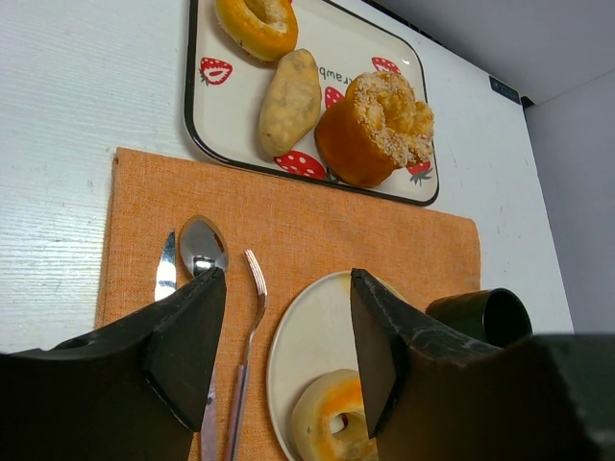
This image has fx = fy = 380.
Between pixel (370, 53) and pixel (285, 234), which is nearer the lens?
pixel (285, 234)
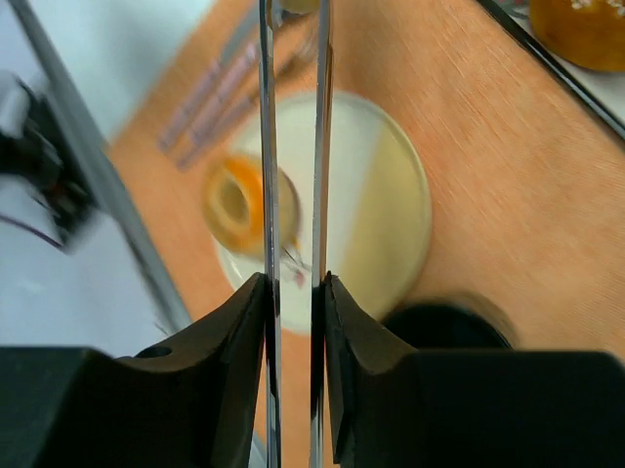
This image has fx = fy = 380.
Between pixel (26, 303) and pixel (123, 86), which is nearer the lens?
pixel (123, 86)
